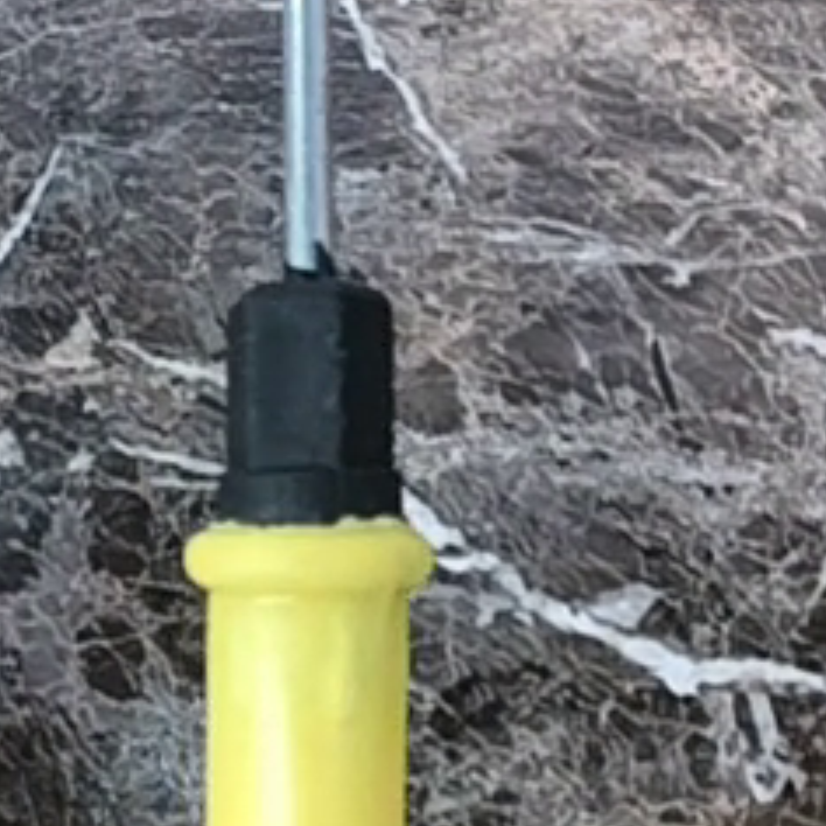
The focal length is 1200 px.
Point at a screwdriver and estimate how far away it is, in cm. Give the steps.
Pixel: (306, 565)
Edge pixels: (204, 530), (411, 530)
Apparent size = 411 - 204 = 207 px
True size ≈ 1.5 cm
Distance = focal length * true size / apparent size = 1200 * 1.5 / 207 = 8.7 cm
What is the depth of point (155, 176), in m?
0.290
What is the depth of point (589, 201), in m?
0.257
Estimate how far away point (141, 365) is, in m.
0.269
